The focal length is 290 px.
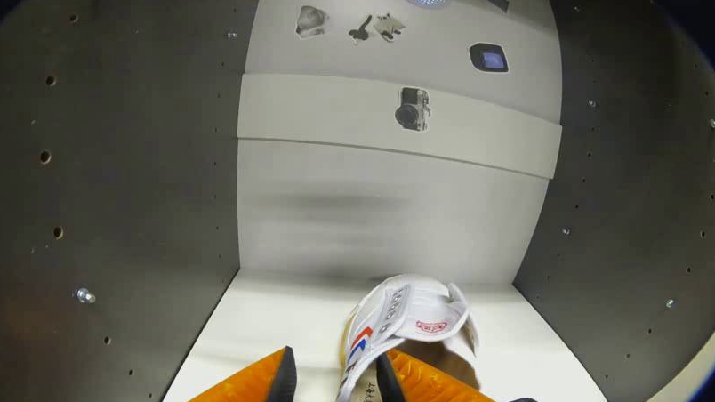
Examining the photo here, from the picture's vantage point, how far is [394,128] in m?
0.261

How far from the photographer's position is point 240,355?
169 mm

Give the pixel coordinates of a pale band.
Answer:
(330,112)

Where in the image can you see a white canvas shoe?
[414,311]

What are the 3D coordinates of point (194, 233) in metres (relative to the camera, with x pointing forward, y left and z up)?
(0.183, 0.116, -0.024)

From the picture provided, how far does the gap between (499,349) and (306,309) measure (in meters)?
0.179

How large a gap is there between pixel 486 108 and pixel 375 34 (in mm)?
134

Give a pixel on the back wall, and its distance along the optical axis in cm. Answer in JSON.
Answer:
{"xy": [383, 201], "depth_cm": 27.9}

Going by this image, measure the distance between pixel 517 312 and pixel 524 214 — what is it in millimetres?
123

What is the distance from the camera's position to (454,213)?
0.286m

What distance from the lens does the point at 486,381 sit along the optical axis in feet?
0.532

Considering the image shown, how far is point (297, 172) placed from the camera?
0.874ft

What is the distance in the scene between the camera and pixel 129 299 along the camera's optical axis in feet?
0.344

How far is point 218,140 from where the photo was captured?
8.36 inches

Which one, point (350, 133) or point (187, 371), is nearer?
point (187, 371)

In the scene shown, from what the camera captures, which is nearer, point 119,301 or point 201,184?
point 119,301

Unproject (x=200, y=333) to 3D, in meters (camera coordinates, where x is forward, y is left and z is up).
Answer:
(0.181, 0.123, -0.117)

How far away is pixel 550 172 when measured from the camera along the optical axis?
0.275m

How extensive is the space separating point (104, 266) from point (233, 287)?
6.87 inches

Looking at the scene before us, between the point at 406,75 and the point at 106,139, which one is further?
the point at 406,75
